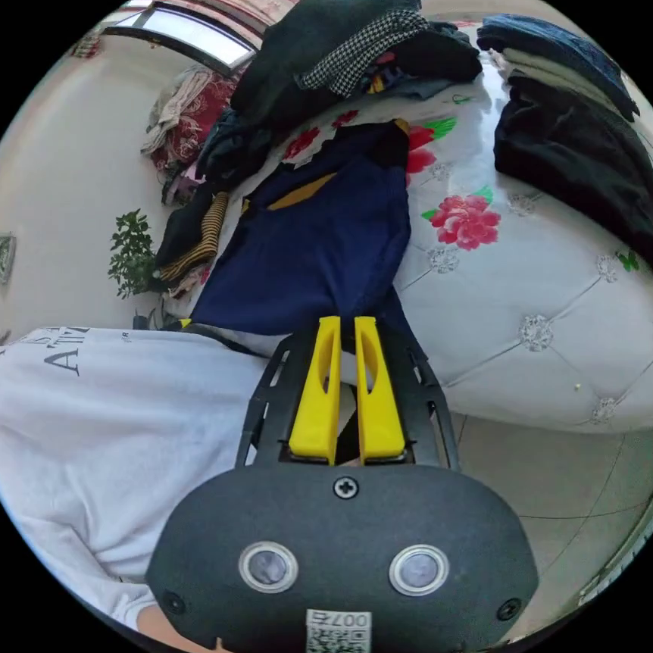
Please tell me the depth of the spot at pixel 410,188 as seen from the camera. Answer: 243 mm.
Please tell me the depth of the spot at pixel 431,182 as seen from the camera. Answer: 224 mm.
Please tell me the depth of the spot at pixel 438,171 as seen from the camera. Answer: 218 mm.
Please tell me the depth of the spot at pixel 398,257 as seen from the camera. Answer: 227 mm.
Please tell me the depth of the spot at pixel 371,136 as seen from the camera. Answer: 291 mm.
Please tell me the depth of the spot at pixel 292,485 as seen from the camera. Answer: 46 mm.
